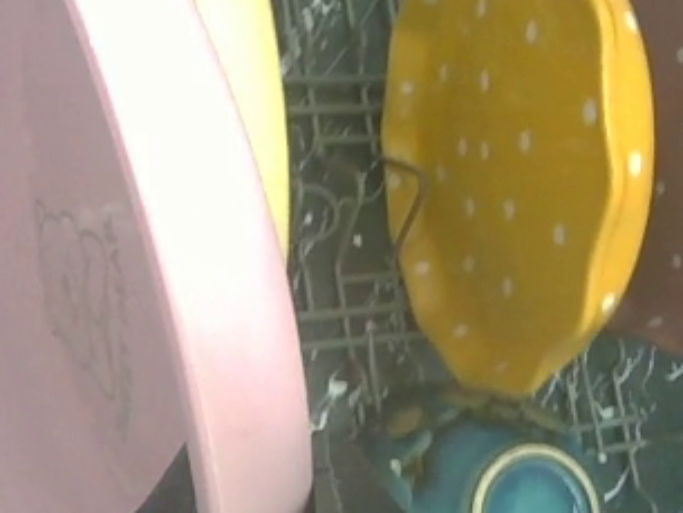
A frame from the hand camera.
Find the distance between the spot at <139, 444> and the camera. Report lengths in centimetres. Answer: around 17.9 cm
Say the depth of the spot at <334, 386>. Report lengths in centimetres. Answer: around 45.7 cm
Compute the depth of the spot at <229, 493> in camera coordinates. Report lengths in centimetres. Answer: around 9.8 cm
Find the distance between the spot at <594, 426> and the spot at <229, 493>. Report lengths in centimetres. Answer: around 42.9 cm
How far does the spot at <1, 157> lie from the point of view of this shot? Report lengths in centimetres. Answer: around 20.8 cm
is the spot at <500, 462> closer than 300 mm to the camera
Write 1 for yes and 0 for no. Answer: 0
